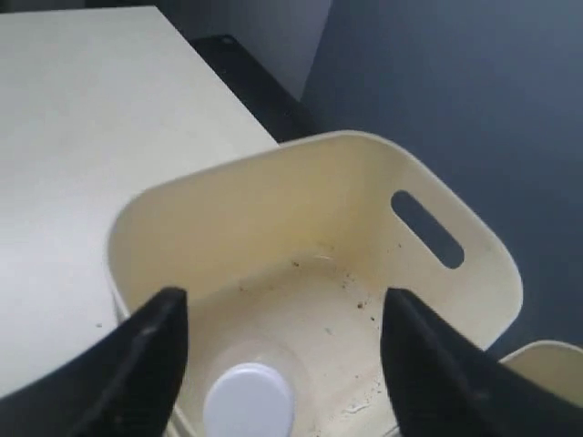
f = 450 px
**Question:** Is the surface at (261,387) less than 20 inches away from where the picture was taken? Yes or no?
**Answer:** yes

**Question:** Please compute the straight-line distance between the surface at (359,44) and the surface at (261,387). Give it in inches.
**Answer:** Estimated: 24.4 inches.

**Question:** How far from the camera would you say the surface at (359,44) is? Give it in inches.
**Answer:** The camera is 28.0 inches from the surface at (359,44).

